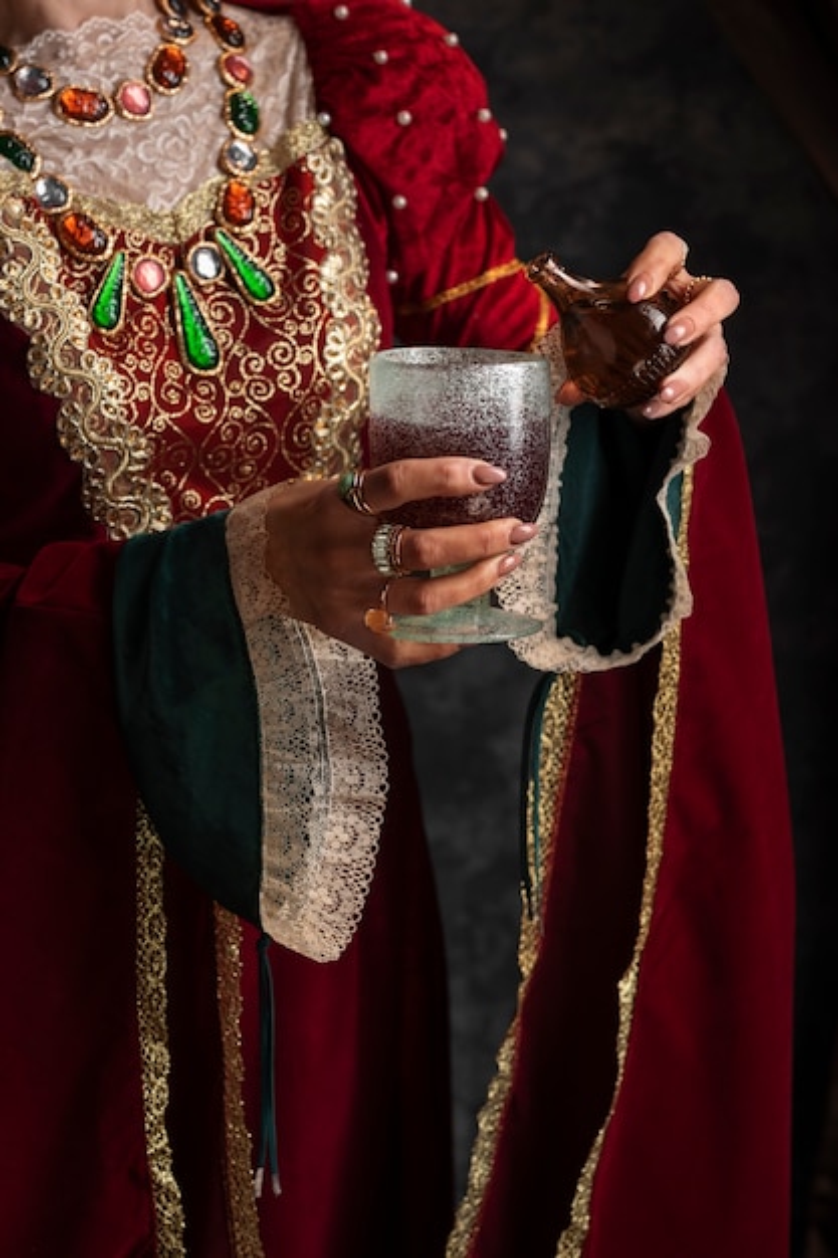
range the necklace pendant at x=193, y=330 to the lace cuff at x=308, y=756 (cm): 30
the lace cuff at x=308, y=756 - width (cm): 7
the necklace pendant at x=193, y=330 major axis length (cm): 7
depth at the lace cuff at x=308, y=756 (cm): 140
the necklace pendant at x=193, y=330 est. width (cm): 2
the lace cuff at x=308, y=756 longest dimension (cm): 27
